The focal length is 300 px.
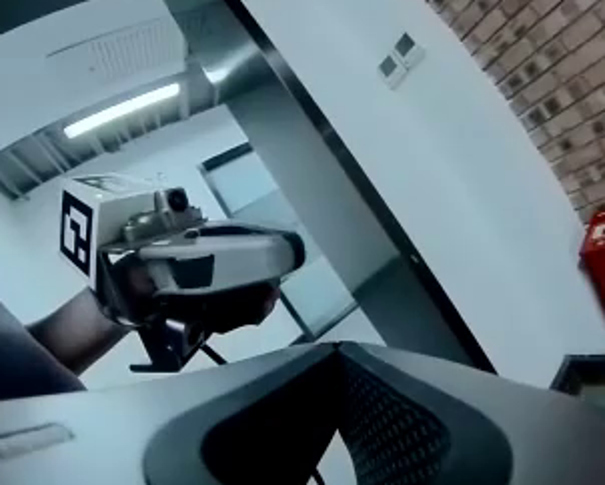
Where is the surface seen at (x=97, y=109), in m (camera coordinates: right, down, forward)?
(-1.992, -1.183, 2.466)

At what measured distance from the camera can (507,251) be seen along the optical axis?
0.863m

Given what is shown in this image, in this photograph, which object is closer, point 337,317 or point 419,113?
point 419,113

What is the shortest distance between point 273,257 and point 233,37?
3.088 ft

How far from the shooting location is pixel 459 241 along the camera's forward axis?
0.815m

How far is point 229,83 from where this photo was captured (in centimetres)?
102.6

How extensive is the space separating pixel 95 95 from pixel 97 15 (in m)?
0.776

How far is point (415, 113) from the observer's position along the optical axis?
2.812ft

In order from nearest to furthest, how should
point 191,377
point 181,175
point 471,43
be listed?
point 191,377
point 471,43
point 181,175

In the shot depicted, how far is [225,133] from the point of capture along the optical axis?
3993 mm

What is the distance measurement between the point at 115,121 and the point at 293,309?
3.102 meters

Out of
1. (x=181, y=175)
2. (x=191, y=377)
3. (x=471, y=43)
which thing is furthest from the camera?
(x=181, y=175)

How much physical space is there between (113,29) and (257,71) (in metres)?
1.440

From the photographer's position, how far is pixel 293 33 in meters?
0.784

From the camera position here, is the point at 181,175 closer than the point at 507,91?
No

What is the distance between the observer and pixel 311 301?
147.20 inches

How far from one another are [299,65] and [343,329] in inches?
129.37

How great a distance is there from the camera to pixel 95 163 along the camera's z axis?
3.465 metres

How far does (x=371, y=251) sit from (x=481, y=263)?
347mm

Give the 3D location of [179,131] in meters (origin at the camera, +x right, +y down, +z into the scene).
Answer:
(-1.700, -1.454, 3.829)

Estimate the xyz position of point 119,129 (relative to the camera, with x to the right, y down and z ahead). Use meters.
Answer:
(-2.330, -1.330, 3.383)

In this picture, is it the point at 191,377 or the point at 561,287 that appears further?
the point at 561,287

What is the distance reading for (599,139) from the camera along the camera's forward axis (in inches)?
22.37
